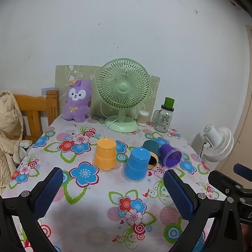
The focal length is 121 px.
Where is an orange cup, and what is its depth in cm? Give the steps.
Location: (105, 156)
Endpoints: (103, 170), (108, 138)
Apparent size = √((108 − 103)² + (170 − 138)²) = 32 px
Actual size ≈ 9.1 cm
Depth = focal length × actual size / apparent size = 121 × 9.1 / 32 = 34.4 cm
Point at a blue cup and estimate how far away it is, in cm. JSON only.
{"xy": [137, 163], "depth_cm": 28.8}
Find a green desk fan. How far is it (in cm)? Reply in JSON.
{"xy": [122, 95], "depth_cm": 44.6}
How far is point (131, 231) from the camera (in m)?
0.189
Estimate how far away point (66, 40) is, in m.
0.477
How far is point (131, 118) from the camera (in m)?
0.665
